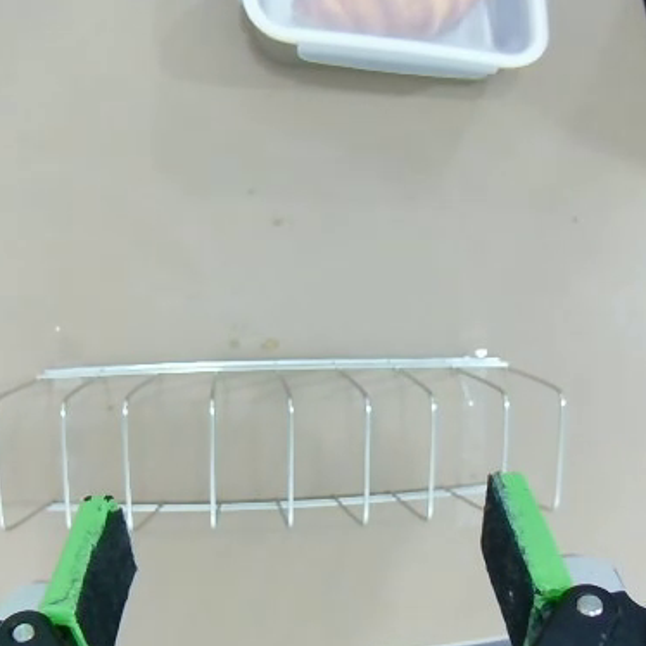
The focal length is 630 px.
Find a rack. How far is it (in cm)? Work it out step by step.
Position in the image: (289, 380)
Opposite edges: (276, 359), (280, 513)
Apparent size = √((280 − 276)² + (513 − 359)²) = 154 px
True size ≈ 9.9 cm
Distance from the camera = focal length × true size / apparent size = 630 × 9.9 / 154 = 40.5 cm
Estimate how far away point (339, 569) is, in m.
0.405
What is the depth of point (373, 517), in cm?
40.6
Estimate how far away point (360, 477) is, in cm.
40.4
